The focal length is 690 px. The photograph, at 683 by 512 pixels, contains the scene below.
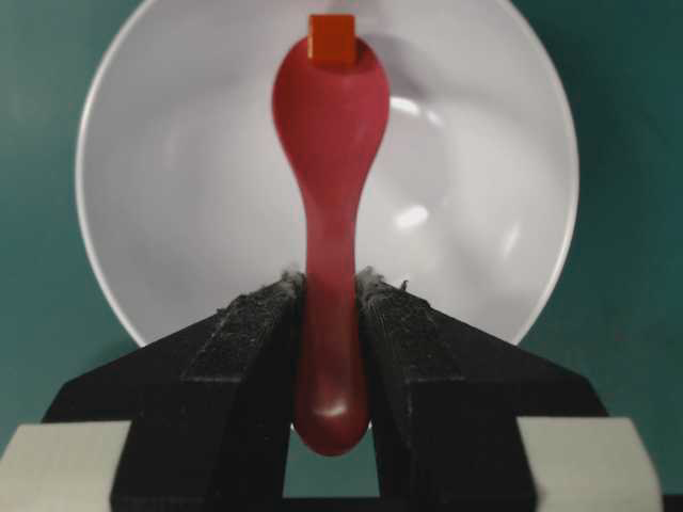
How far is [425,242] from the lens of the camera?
262 mm

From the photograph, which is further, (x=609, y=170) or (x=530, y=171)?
(x=609, y=170)

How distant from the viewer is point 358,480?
28.8cm

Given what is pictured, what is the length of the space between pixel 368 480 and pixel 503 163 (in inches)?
5.55

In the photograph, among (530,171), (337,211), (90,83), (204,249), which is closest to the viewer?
(337,211)

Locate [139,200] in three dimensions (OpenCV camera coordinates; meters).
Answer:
(-0.066, -0.022, 0.232)

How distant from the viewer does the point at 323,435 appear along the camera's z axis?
0.489ft

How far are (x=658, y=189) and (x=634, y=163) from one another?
0.014 m

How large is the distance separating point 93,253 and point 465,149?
0.438 feet

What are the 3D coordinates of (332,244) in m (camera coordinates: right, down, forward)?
(-0.001, -0.005, 0.164)

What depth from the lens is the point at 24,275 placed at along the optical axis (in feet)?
0.943

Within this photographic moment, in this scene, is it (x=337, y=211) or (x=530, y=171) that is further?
(x=530, y=171)

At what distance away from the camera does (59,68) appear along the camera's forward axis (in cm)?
27.8

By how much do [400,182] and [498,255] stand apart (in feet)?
0.172

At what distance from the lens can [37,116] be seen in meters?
0.280

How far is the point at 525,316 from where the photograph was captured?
0.697 feet

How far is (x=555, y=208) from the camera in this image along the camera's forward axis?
0.213 metres

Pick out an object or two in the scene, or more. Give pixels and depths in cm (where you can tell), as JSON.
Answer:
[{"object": "red block", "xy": [333, 35]}, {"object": "bowl", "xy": [171, 139], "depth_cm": 24.1}, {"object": "spoon", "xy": [329, 160], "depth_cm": 16.8}]
